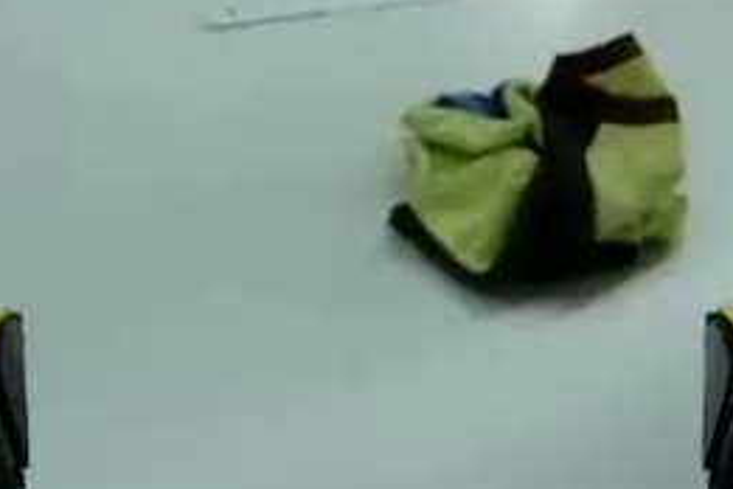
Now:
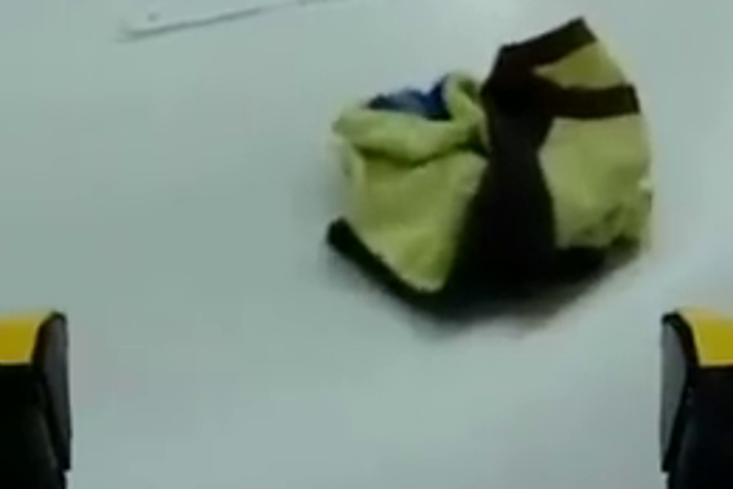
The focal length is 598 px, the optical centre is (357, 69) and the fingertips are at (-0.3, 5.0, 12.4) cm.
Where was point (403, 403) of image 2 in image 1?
[450, 372]
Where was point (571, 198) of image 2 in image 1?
[612, 196]
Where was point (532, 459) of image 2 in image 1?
[563, 430]
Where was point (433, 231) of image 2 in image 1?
[486, 218]
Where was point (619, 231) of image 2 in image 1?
[652, 232]
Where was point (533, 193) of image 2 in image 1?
[579, 189]
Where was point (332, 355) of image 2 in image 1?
[389, 326]
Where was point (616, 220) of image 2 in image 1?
[650, 221]
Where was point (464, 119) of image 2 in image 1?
[520, 118]
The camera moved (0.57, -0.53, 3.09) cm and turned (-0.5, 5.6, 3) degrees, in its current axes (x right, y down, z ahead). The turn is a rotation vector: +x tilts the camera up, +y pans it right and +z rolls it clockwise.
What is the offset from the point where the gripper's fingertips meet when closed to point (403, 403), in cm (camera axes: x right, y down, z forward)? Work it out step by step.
Match in image 1: (450, 372)
Lens distortion: too large to triangulate
Depth: about 23.6 cm
Right of the camera: about 2.0 cm
Down from the camera: about 14.8 cm
Offset = (right, down, depth) - fingertips = (2.0, 14.8, 23.6) - (-0.3, 5.0, 12.4) = (2.3, 9.8, 11.2) cm
Between the fingers? no
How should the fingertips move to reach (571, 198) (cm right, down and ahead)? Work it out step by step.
Match in image 1: (612, 196)
Lens distortion: too large to triangulate
Depth: about 29.4 cm
Right of the camera: about 11.2 cm
Down from the camera: about 6.7 cm
Offset = (right, down, depth) - fingertips = (11.2, 6.7, 29.4) - (-0.3, 5.0, 12.4) = (11.5, 1.7, 17.0) cm
Between the fingers? no
